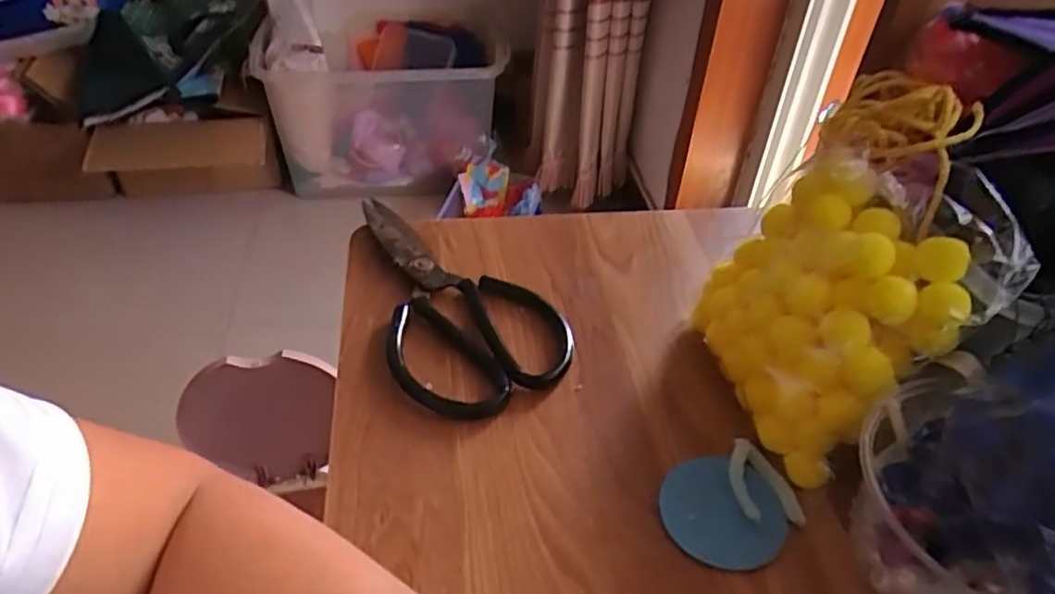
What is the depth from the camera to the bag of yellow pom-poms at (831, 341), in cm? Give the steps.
Edge pixels: (957, 238), (762, 445)
Real size across the line of sight ≈ 14.0 cm
Apparent size = √((957 − 762)² + (445 − 238)²) = 284 px
Focal length ≈ 690 px
Depth = focal length × real size / apparent size = 690 × 14.0 / 284 = 34.0 cm
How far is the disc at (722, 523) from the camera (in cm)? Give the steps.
Edge pixels: (660, 513), (785, 513)
Real size across the line of sight ≈ 5.8 cm
Apparent size = 785 − 660 = 125 px
Depth = focal length × real size / apparent size = 690 × 5.8 / 125 = 32.0 cm
